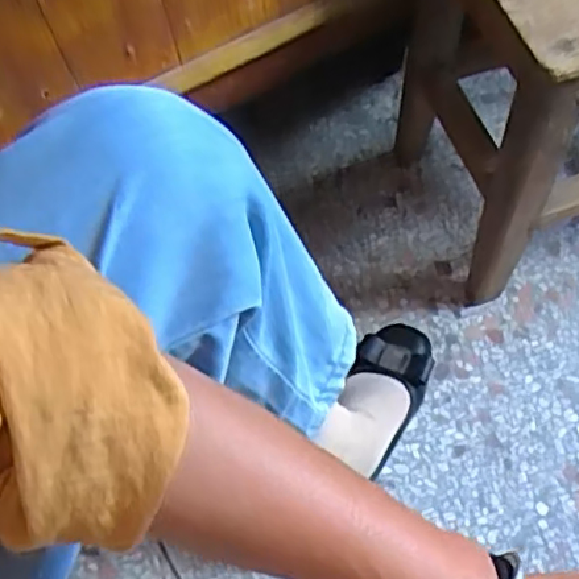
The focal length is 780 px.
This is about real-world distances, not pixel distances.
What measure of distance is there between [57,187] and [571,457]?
0.56m

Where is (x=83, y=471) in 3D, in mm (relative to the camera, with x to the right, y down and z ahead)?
(-68, 61, 274)

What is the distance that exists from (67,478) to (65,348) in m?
0.04

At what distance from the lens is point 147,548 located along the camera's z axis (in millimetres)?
706

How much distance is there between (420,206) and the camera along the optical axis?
84.6 cm

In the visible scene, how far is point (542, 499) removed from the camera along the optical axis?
695 millimetres

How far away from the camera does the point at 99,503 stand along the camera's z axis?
0.920 feet

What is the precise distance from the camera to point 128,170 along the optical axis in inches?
13.04

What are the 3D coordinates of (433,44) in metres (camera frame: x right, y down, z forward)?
(0.136, -0.232, 0.716)

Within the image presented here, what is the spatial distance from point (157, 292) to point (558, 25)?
33.3 cm

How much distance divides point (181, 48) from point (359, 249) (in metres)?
0.30

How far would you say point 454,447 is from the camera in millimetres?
721

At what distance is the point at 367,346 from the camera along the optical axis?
73.5 cm

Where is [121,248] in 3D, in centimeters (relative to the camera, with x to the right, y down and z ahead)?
(-7.0, -1.8, 33.8)

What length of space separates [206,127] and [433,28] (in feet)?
1.36

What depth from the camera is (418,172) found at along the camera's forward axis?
0.88 meters

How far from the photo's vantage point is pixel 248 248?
0.37 m
